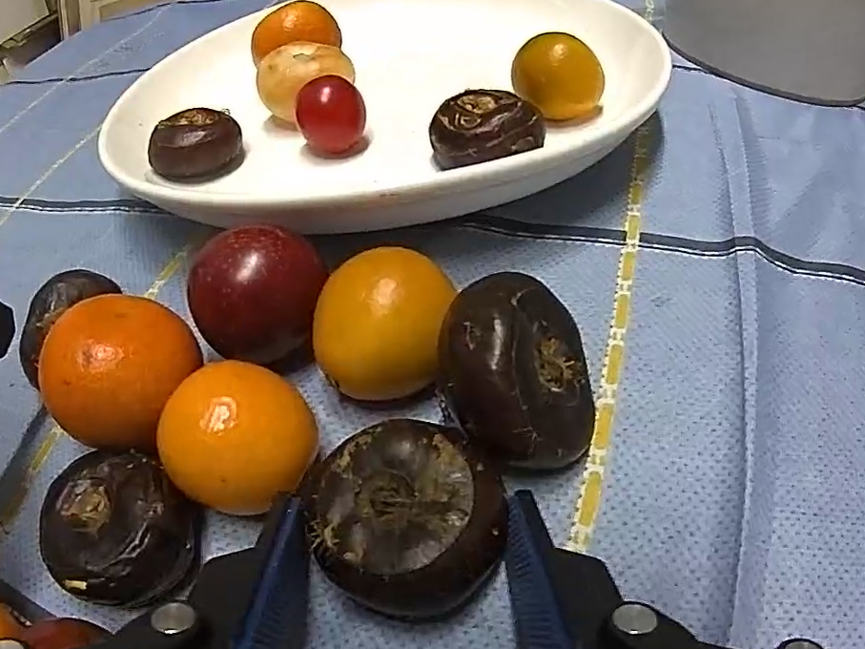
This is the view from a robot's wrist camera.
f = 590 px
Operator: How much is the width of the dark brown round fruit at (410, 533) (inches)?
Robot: 1.5 inches
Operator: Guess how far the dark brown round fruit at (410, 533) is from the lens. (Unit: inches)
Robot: 4.3 inches
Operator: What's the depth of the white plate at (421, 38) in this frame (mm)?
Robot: 303 millimetres
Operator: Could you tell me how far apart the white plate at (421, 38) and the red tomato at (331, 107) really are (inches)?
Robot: 5.3 inches
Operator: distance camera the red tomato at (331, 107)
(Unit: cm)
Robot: 20.8 centimetres
